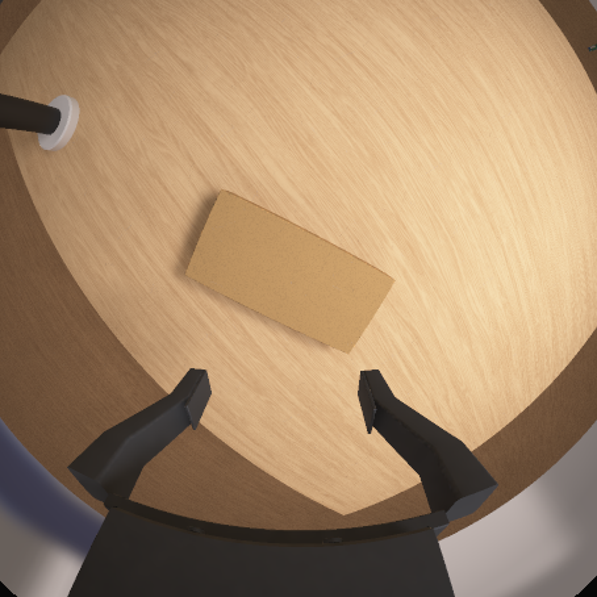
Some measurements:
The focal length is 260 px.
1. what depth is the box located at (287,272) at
267 millimetres.
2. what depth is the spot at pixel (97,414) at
1342 millimetres.
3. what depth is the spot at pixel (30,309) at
1092 millimetres.
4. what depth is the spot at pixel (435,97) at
229 millimetres.
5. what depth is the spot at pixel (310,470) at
424 millimetres.
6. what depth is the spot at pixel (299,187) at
271 millimetres.
